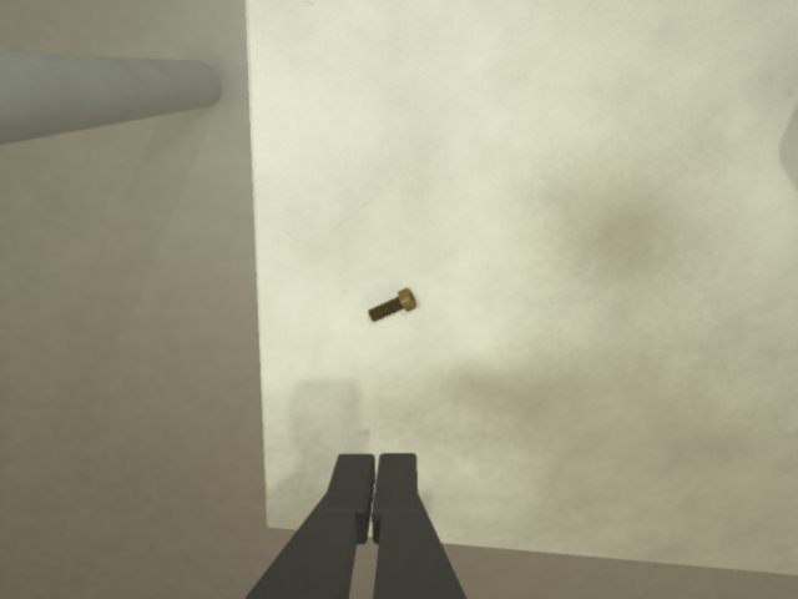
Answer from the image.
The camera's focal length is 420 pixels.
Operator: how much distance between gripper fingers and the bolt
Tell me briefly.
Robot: Distance is 4.6 inches.
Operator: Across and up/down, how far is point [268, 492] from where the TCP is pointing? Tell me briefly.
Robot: It needs 3.7 inches to the left and 4.9 inches down.
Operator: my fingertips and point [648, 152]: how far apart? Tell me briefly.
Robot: Distance is 7.2 inches.
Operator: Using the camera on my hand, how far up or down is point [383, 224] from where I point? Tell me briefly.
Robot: 2.7 inches up relative to the gripper axis.
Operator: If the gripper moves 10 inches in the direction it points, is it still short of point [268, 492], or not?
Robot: No
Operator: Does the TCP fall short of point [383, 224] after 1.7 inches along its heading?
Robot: Yes
